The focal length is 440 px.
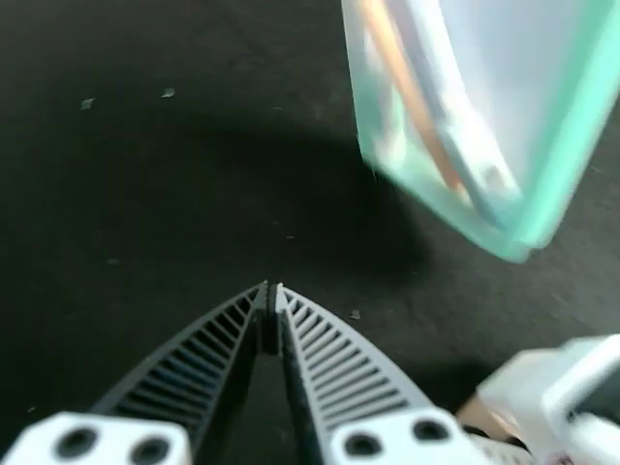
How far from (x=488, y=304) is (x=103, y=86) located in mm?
294

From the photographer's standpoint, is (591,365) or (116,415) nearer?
(116,415)

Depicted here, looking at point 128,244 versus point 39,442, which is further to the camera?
point 128,244

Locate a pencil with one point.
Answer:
(412,97)

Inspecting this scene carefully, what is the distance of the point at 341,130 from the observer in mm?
307

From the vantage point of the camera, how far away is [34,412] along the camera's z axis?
0.248m

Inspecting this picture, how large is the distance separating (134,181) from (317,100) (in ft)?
0.448

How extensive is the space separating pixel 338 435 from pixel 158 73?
29.5 cm

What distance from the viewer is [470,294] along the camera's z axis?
0.280m

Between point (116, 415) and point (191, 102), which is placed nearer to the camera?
point (116, 415)

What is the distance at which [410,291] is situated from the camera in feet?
0.915

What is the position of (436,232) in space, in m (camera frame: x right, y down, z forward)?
(0.089, 0.003, 0.290)

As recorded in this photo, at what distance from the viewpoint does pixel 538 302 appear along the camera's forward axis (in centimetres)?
28.2

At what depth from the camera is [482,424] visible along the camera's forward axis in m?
0.252

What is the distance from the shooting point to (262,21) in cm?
32.7

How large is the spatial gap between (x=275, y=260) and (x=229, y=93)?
0.123 m

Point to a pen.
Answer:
[464, 108]

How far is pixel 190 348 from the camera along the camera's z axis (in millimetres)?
105

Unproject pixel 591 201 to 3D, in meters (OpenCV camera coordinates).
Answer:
(0.200, -0.018, 0.303)
